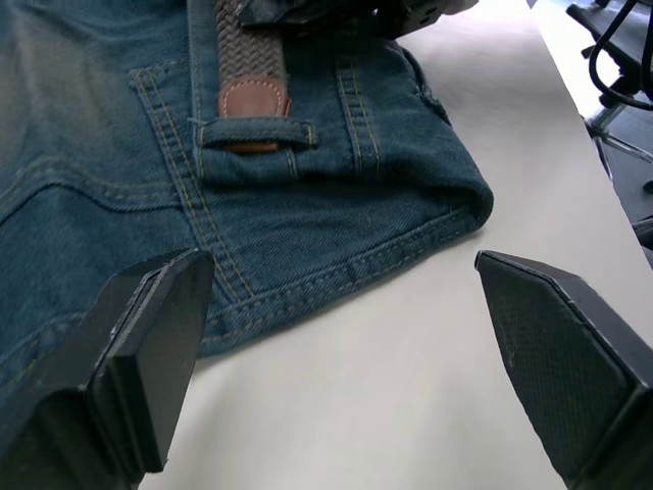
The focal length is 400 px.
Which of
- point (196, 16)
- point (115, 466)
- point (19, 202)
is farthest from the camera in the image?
point (196, 16)

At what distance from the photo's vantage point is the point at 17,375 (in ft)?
0.34

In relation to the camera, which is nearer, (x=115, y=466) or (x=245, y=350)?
(x=115, y=466)

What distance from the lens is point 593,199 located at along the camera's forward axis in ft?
0.66

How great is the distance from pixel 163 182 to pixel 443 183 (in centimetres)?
10.9

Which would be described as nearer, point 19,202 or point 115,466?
point 115,466

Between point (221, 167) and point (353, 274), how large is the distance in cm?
6.4

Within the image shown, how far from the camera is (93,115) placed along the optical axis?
0.17 metres

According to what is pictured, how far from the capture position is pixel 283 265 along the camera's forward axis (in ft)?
0.47

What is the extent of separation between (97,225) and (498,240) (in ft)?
0.53

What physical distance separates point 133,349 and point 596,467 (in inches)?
2.92

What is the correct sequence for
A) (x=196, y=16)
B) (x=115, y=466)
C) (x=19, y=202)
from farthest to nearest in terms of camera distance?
(x=196, y=16) > (x=19, y=202) > (x=115, y=466)

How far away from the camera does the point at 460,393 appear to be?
13.4 centimetres

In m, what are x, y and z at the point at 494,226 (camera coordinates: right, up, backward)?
(0.077, 0.008, -0.183)

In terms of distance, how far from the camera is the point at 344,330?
143mm

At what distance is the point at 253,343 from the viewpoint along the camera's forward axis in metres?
0.14

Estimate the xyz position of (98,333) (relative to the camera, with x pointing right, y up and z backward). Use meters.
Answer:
(-0.034, -0.013, -0.060)

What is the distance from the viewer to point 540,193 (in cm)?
19.8

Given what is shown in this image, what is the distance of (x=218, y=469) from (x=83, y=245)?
0.08 metres

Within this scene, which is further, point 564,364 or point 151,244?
point 151,244

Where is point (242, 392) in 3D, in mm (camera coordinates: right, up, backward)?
(-27, -47, -127)

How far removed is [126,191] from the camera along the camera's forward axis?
5.85 inches
